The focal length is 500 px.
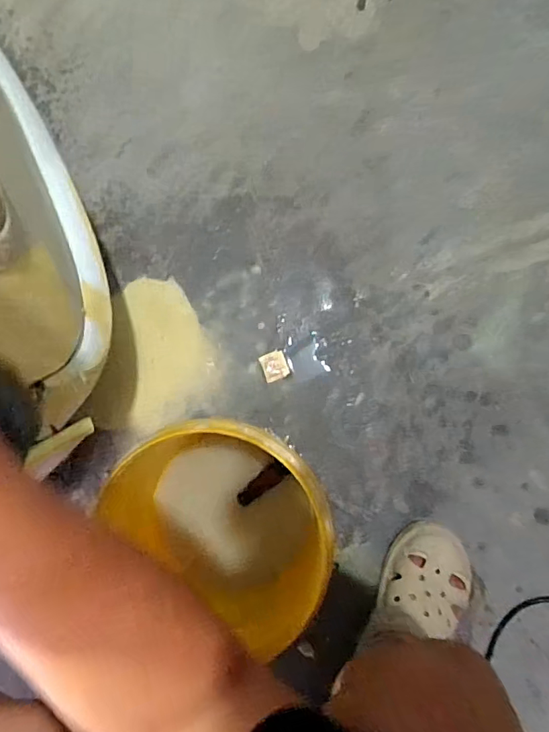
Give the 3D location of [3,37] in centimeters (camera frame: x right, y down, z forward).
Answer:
(-46.2, -55.9, 84.9)

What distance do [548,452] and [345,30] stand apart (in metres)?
0.73

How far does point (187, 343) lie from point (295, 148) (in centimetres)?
35.1

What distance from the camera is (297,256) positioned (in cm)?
78.8

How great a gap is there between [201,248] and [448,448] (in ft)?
1.65

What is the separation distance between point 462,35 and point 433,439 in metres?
0.62

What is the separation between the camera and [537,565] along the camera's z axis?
2.470 ft

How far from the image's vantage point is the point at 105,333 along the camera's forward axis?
56.4cm

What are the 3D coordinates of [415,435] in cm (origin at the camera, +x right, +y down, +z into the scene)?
(22.0, 10.8, 77.4)

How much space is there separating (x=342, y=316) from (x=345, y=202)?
176mm

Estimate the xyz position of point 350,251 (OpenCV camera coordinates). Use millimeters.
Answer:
(120, -180, 784)

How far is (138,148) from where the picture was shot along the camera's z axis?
2.671 ft

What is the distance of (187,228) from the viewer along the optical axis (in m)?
0.81

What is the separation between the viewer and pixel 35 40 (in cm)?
84.5

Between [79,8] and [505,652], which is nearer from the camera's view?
[505,652]

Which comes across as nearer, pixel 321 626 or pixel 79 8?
pixel 321 626

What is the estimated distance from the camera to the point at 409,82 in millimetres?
779

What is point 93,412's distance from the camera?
2.612ft

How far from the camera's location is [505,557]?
76.0 cm

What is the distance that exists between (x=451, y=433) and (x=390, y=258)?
289 millimetres
